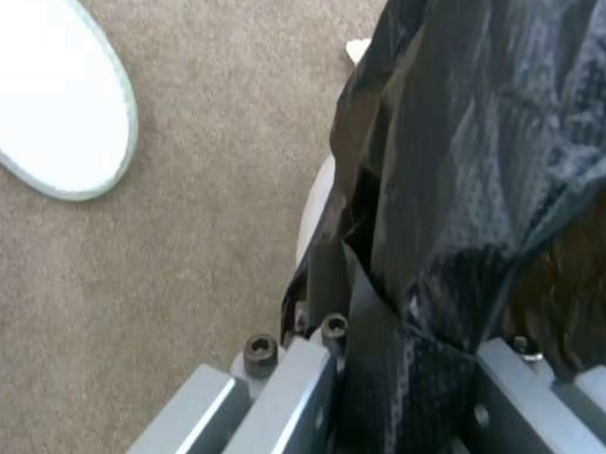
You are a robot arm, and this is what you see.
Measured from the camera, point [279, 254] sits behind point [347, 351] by 31.5 cm.
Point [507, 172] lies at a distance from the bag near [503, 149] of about 0.3 cm.
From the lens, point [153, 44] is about 38.7 cm away.
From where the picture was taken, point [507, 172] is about 6.5 cm away.
